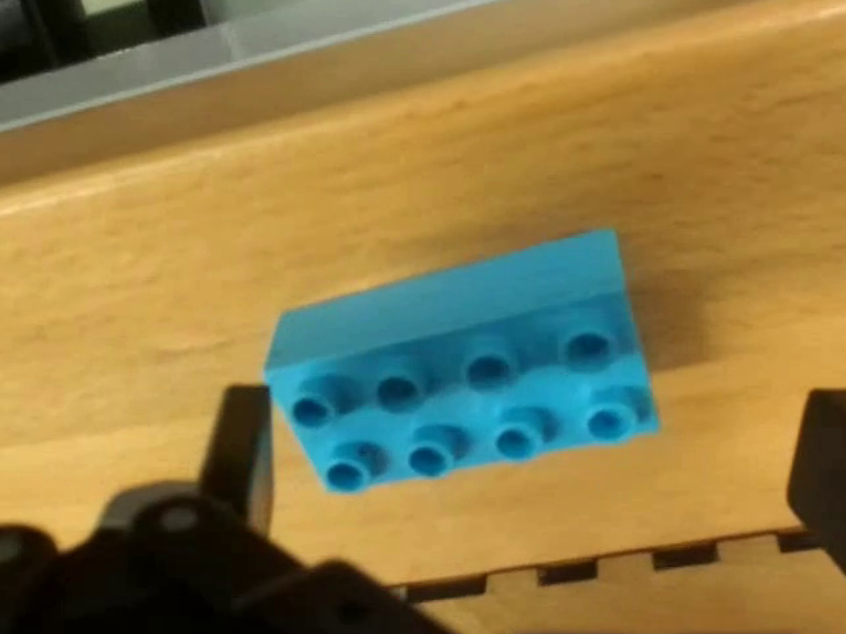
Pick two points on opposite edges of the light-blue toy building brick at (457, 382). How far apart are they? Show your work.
Real size ≈ 3.7 cm
Opposite edges: (433, 272), (477, 467)
Apparent size = √((477 − 433)² + (467 − 272)²) = 200 px
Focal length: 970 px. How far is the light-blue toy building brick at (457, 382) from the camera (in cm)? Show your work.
Depth = focal length × real size / apparent size = 970 × 3.7 / 200 = 17.9 cm
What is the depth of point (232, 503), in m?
0.124
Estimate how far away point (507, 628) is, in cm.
24.1
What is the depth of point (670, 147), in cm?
16.9
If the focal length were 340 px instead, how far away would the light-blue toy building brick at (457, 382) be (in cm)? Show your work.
Depth = focal length × real size / apparent size = 340 × 3.7 / 200 = 6.3 cm
